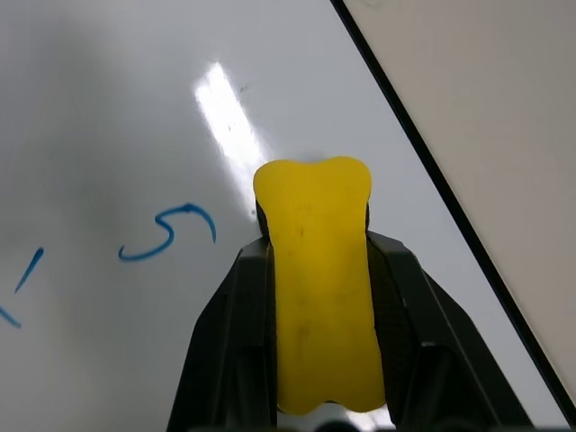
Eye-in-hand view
| distance camera to the eraser located at (319, 288) | 85 millimeters |
| estimated depth of the spot at (474, 202) | 133 millimeters |
| depth at the spot at (15, 280) | 118 millimeters |
| the spot at (273, 121) z distance from camera | 137 millimeters |
